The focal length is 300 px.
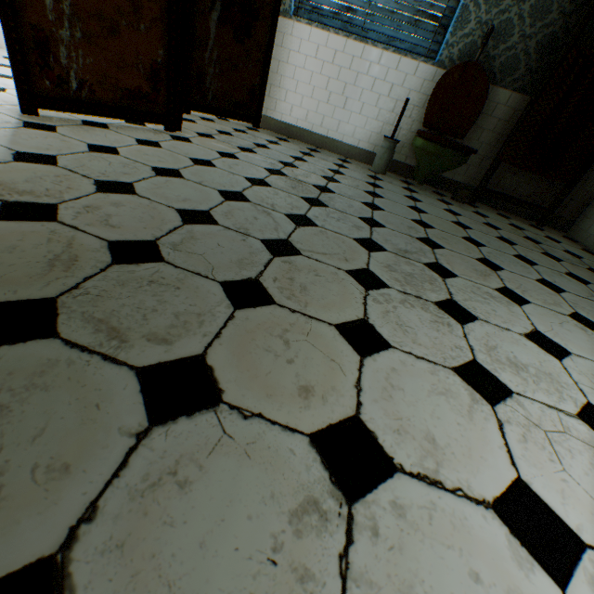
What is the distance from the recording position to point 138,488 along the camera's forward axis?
1.62 feet

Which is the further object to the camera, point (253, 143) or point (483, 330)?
point (253, 143)

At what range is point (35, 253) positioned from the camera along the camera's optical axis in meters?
0.88

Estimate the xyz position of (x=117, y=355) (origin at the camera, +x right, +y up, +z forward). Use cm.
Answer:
(-41, -13, 68)

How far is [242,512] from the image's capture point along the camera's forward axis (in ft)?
1.66

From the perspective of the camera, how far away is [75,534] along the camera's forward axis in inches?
17.0

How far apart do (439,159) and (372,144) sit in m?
1.15

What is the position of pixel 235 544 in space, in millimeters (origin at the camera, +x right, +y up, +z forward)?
(-98, -392, 470)

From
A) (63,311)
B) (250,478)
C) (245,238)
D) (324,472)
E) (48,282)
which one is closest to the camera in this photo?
(250,478)

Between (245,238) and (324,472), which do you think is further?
(245,238)

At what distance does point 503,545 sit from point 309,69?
445cm

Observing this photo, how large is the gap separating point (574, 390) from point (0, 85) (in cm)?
395

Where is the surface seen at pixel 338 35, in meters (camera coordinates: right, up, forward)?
(0.47, 2.98, 3.39)

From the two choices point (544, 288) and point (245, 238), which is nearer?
point (245, 238)

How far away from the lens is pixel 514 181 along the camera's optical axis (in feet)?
12.2

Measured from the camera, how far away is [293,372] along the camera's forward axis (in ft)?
2.56

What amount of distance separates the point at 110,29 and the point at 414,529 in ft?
9.63

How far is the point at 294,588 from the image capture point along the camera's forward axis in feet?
1.47

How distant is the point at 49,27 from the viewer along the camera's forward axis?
1.74 m

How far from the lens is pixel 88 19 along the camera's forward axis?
183 cm

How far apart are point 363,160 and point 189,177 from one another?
2918 millimetres

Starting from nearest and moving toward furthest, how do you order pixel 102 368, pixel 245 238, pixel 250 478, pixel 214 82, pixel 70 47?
1. pixel 250 478
2. pixel 102 368
3. pixel 245 238
4. pixel 70 47
5. pixel 214 82

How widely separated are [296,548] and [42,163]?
70.7 inches
